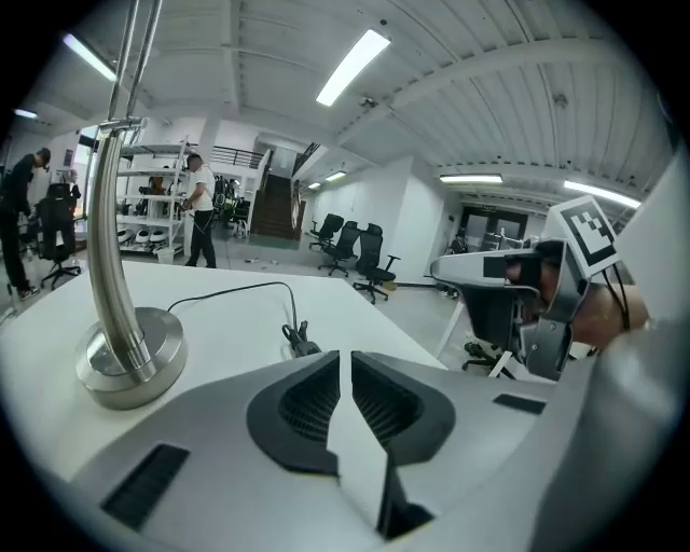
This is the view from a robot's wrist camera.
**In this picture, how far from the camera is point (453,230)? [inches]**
About 162.3 in

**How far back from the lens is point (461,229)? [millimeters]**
About 4121 mm

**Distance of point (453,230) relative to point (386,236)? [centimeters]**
About 241.7 cm

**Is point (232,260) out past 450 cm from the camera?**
No

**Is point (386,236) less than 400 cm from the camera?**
Yes

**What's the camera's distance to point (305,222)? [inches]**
About 228.3 in

